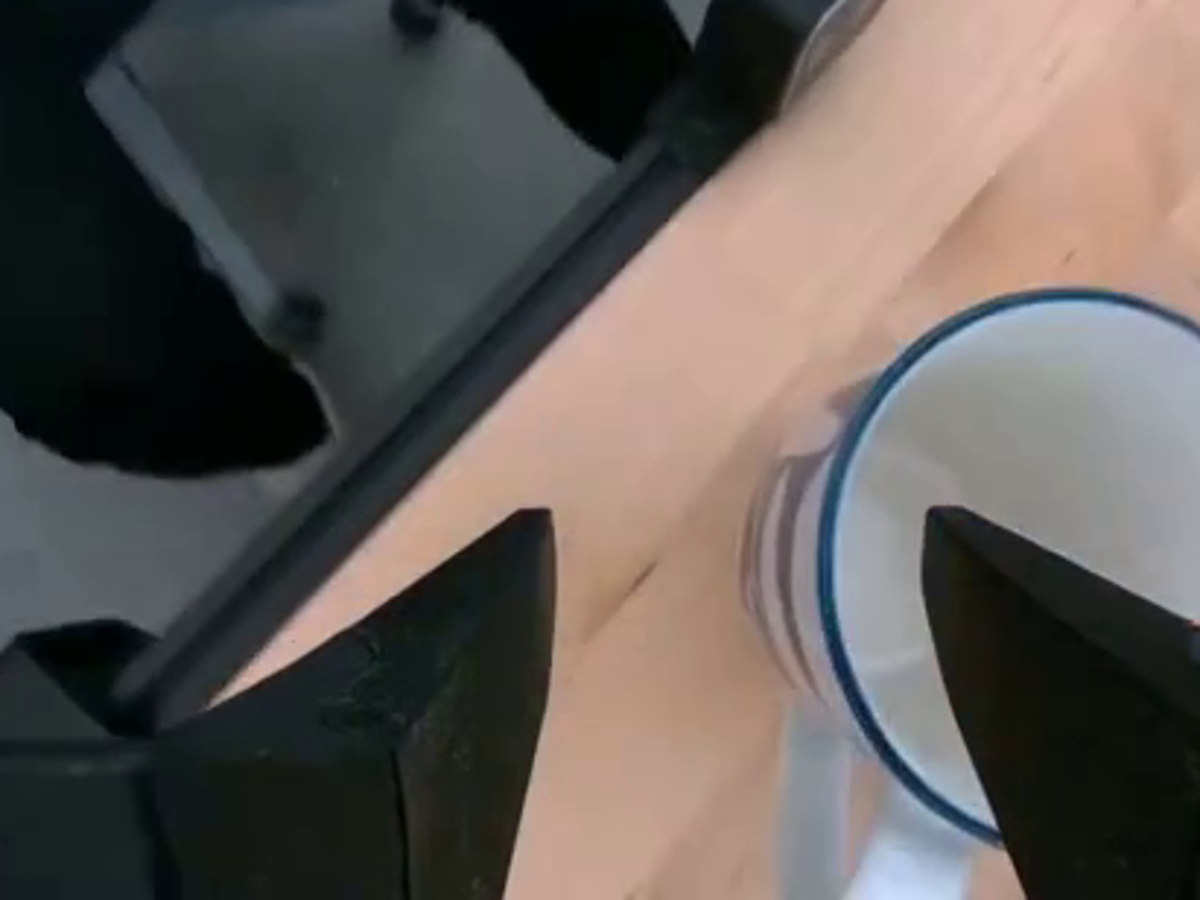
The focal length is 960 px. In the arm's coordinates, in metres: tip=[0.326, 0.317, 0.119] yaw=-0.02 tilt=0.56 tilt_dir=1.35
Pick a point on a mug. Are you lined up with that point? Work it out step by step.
Mug: at (1067, 416)
Spot straight below the gripper: (638, 554)
Offset right in the picture ≈ 0.069 m
Offset up in the picture ≈ 0.024 m
Picture right, in the arm's axes = (cos(yaw), sin(yaw)) = (cos(-0.02), sin(-0.02)) = (1.000, -0.020)
Picture up, in the arm's axes = (-sin(yaw), cos(yaw)) = (0.020, 1.000)
Move = offset right × picture right + offset up × picture up = 0.069 × (1.000, -0.020) + 0.024 × (0.020, 1.000) = (0.069, 0.023) m
Target = tip + move = (0.326, 0.317) + (0.069, 0.023) = (0.395, 0.340) m
Distance to move = √(0.069² + 0.023²) = 0.073 m
Lined up (within 0.02 m)? 0.073 ≥ 0.02, so no
